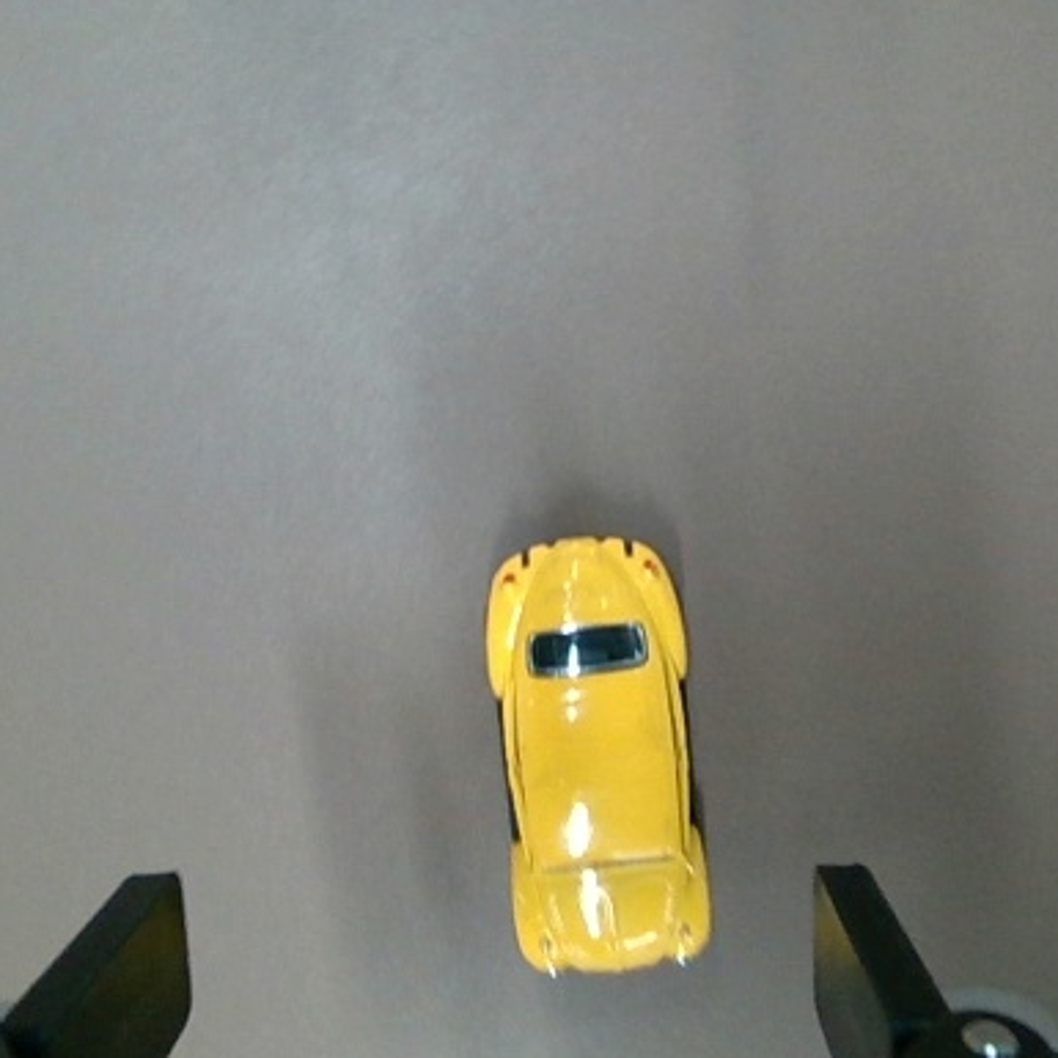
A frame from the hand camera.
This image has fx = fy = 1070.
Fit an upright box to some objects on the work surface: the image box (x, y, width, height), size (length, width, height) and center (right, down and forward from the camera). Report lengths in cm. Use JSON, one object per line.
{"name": "yellow toy car", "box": [486, 539, 226, 437], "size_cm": [10.0, 4.5, 3.6], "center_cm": [1.6, 5.3, 25.6]}

